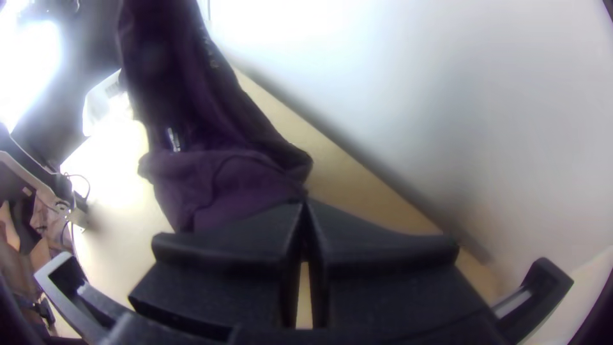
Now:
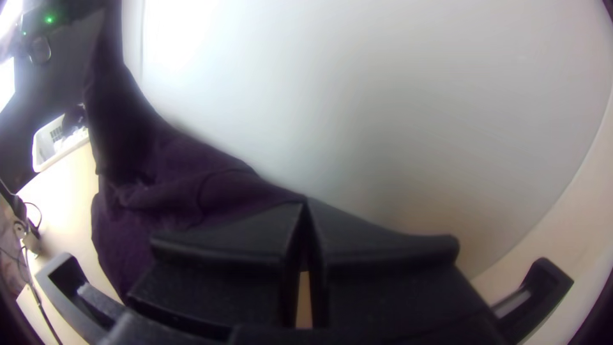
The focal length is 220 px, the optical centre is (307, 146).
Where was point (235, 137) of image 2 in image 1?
[324, 93]
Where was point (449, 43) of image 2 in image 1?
[579, 43]
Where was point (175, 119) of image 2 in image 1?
[252, 67]
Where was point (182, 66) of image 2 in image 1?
[260, 10]
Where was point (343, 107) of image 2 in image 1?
[465, 82]
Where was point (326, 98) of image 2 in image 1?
[446, 68]
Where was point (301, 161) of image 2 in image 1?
[401, 132]
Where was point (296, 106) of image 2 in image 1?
[408, 70]
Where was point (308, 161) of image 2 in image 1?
[410, 135]
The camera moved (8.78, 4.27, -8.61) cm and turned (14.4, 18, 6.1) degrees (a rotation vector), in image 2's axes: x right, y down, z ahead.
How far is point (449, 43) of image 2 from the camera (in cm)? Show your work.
Same point in image 1: (579, 43)
Lens distortion: too large to triangulate
Estimated depth ≈ 35.1 cm
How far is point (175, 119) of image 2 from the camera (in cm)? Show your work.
Same point in image 1: (252, 67)
Lens distortion: too large to triangulate
Estimated depth ≈ 86.3 cm
